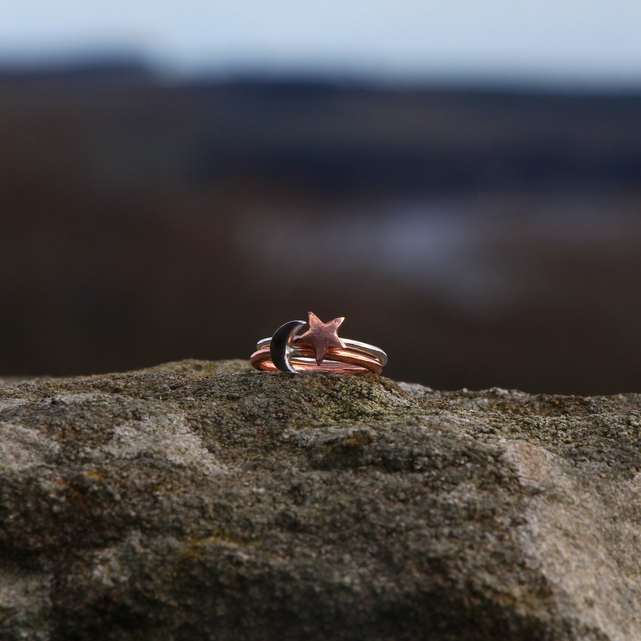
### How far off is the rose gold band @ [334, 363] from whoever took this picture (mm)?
142 millimetres.

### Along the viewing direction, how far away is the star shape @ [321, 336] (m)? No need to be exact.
0.14 metres.

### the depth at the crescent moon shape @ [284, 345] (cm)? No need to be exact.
13 centimetres.

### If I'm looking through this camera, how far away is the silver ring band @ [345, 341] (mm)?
141 millimetres.

